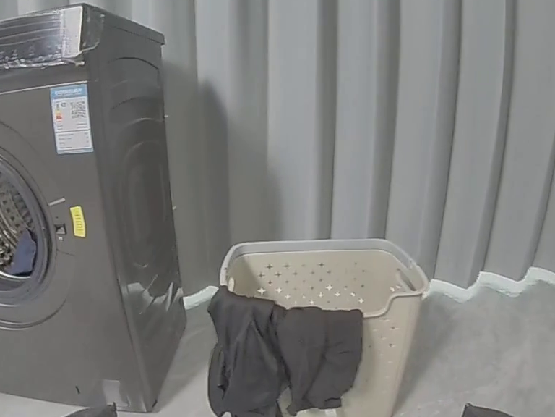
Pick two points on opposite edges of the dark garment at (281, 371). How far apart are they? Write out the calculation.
Physical size ≈ 25.1 cm
Edge pixels: (211, 360), (351, 383)
Size in the image = √((351 - 211)² + (383 - 360)²) = 142 px
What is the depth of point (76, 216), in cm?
61.5
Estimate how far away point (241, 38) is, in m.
1.010
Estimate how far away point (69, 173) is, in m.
0.589
